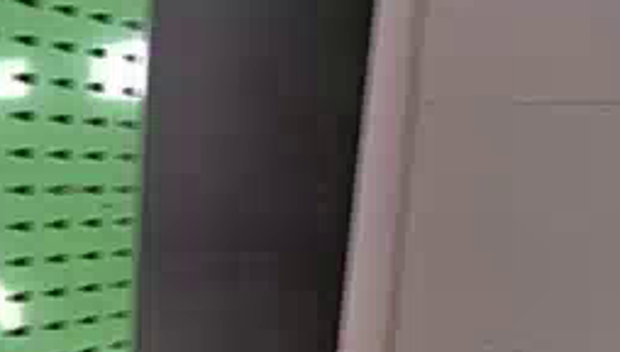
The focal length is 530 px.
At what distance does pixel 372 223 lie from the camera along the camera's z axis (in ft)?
4.611

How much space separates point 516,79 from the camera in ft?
4.214

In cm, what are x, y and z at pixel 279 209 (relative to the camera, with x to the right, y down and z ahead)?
(-6.6, 7.1, 111.6)

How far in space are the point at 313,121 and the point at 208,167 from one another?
0.284 m

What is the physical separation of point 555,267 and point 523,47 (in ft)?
1.696

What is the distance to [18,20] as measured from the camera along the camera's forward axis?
0.669 metres

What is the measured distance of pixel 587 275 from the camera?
3.827 ft

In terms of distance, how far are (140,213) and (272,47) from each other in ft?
1.366

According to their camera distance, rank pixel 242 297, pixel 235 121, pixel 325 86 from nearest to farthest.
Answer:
pixel 235 121 → pixel 242 297 → pixel 325 86

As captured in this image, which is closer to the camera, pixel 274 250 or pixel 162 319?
pixel 162 319

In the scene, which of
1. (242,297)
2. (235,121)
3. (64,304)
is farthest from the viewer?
(242,297)

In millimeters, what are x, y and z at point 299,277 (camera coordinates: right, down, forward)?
(-26, 229, 1183)

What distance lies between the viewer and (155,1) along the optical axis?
0.863 m

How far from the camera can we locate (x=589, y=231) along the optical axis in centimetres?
116.6

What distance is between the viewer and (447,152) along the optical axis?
1406 millimetres

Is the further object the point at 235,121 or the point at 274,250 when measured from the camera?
the point at 274,250

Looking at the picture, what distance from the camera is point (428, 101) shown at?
1.447 metres

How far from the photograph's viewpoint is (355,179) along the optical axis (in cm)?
128.0

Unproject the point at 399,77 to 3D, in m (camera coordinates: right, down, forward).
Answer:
(0.236, -0.263, 1.433)

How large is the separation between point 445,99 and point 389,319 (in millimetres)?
634

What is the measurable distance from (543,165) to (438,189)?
0.909 ft

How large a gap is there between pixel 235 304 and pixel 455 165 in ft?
2.254

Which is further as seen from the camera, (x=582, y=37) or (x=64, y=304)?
(x=582, y=37)
